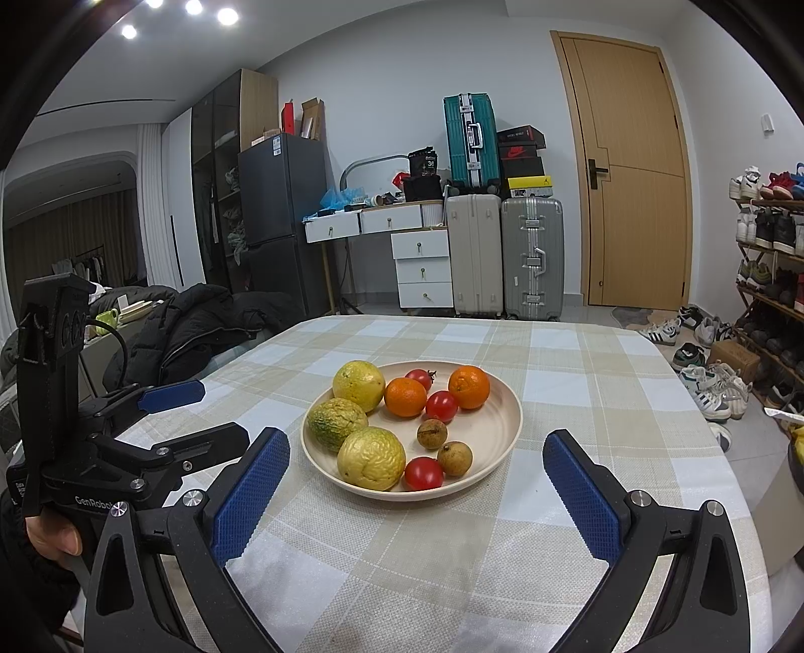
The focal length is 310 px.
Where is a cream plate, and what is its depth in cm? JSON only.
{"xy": [490, 429], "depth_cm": 26.7}
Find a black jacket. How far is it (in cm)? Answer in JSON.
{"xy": [207, 320], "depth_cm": 71.6}
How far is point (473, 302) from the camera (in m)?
1.859
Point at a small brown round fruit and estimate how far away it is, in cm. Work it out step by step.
Location: (431, 434)
Opposite edges: (421, 444), (443, 423)
Apparent size = √((443 − 421)² + (444 − 423)²) = 30 px
Physical size ≈ 2.5 cm
Depth = focal length × physical size ÷ apparent size = 310 × 2.5 ÷ 30 = 25.8 cm
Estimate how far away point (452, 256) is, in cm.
177.9
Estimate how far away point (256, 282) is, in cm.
241.2
